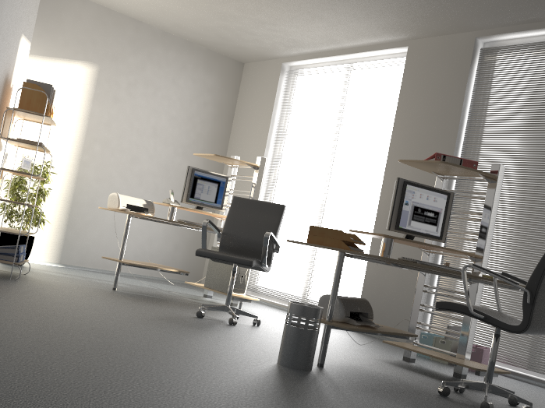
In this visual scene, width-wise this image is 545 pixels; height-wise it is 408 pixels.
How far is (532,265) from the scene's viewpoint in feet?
18.4

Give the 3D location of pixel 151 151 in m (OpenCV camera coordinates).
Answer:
(-1.47, -0.64, 8.44)

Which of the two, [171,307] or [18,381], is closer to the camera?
[18,381]

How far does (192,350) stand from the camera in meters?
3.89

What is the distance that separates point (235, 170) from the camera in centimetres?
752

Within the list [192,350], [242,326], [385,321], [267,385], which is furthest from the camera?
[385,321]

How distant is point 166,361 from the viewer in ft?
11.3

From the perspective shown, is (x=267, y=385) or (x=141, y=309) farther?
(x=141, y=309)

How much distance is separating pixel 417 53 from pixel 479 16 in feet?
3.04

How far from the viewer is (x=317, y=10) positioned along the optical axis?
6717 mm

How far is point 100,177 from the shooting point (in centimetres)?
805

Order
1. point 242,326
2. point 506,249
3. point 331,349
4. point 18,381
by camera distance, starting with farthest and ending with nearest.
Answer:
1. point 506,249
2. point 242,326
3. point 331,349
4. point 18,381

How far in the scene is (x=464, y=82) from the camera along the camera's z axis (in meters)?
6.42

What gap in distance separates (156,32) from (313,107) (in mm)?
2101

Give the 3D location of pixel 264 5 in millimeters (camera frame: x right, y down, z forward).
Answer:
(-76, -1952, 6880)

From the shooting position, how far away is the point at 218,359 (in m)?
3.78

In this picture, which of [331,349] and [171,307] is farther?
[171,307]

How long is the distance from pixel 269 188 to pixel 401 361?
3773mm

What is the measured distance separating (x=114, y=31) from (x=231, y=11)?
160 centimetres

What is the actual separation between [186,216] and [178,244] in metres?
0.37

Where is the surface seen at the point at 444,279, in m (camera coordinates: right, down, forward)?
(1.56, 0.68, 6.25)

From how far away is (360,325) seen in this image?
14.1ft

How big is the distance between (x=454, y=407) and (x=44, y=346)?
7.01ft
